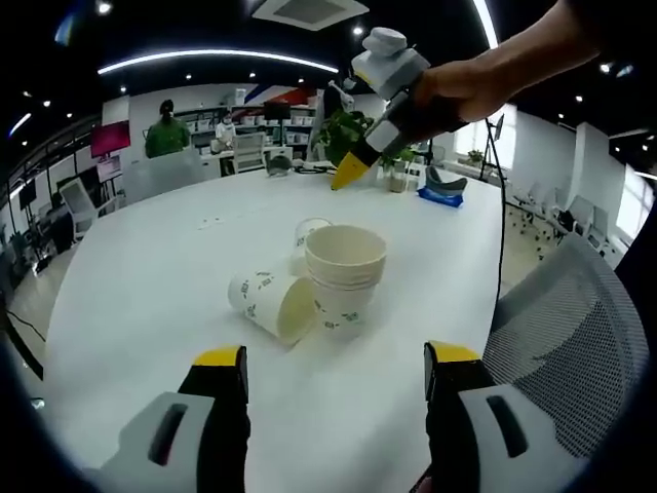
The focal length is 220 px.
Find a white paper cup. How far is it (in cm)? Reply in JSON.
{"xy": [274, 298], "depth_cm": 19.6}
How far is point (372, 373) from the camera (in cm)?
18.8
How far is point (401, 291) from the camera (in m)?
0.30
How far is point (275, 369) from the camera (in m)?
0.19
